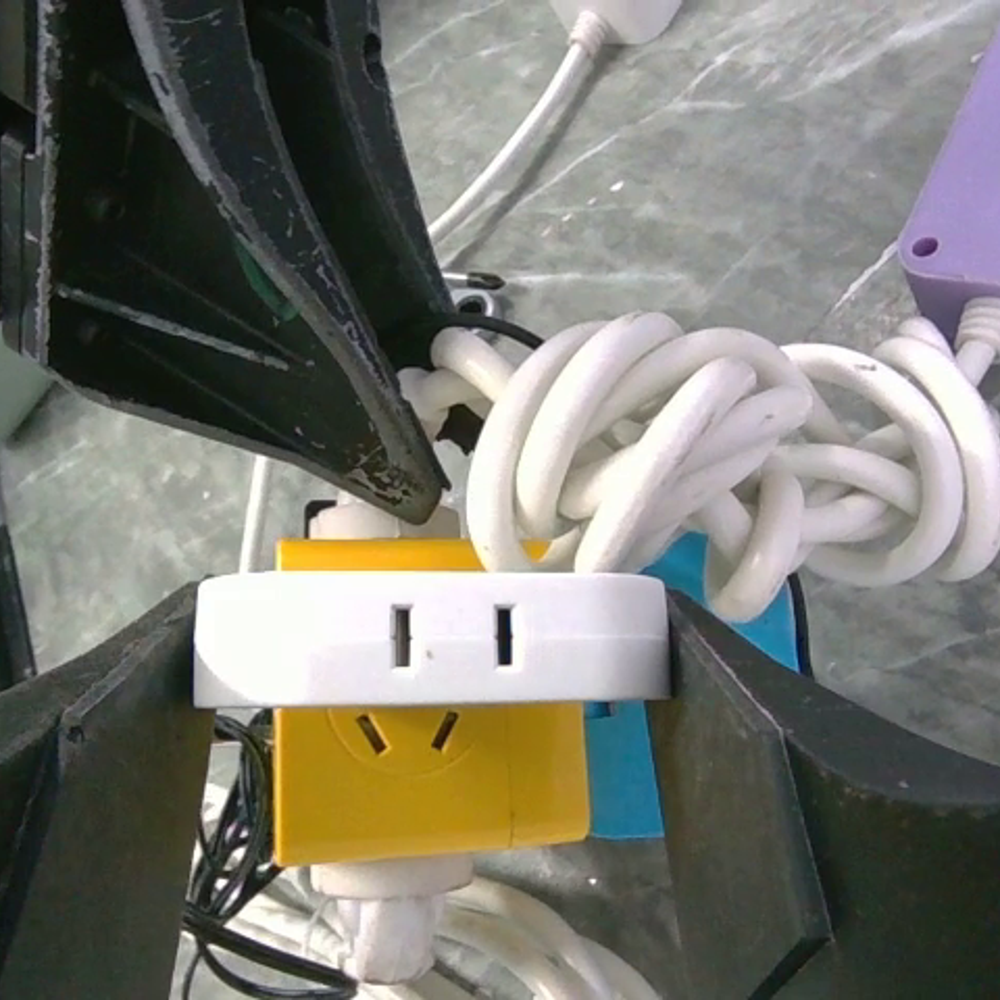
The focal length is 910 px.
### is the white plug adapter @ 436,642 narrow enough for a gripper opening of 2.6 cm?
Yep

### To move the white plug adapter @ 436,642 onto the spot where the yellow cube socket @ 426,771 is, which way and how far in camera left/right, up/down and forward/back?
0.3 cm to the left / 2.5 cm down / 2.9 cm forward

